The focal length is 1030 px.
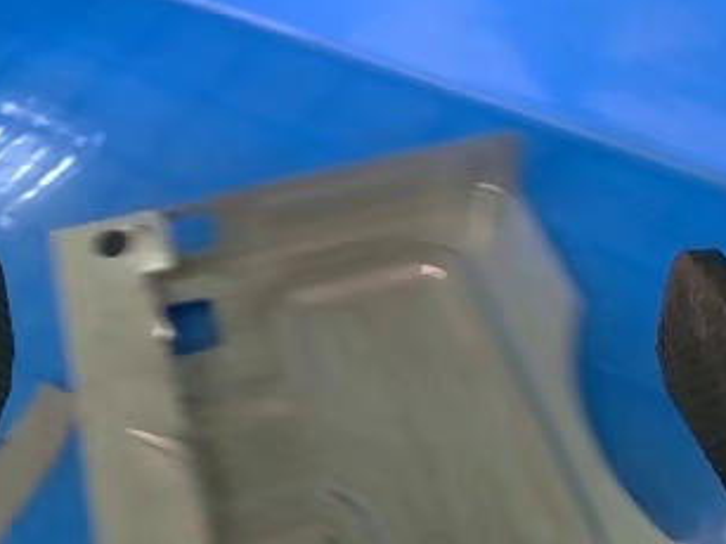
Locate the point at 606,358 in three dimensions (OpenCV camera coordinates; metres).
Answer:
(0.054, 0.019, 0.239)

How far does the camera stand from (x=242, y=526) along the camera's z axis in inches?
8.26

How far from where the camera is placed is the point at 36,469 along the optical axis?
0.22m

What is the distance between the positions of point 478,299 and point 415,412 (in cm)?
3.4

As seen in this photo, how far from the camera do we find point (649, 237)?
25.9cm

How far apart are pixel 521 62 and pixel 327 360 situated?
0.320 feet

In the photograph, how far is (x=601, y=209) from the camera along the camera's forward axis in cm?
26.4

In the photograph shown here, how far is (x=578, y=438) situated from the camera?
0.22 m

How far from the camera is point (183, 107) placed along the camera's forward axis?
28.2 cm

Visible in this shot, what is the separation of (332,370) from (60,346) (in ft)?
0.21

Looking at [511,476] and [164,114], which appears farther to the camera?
[164,114]

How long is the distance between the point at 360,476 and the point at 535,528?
1.42 inches

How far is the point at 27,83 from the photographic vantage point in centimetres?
28.5

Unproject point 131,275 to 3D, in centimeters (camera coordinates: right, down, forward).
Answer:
(-5.2, 0.1, 22.7)

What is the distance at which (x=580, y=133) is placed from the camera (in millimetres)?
278

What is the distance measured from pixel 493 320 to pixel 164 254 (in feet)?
0.25

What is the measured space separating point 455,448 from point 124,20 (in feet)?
0.55

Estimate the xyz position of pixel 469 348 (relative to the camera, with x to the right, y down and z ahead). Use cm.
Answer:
(2.3, 1.7, 23.5)

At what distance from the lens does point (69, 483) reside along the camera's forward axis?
21.6 cm

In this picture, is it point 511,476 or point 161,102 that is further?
point 161,102
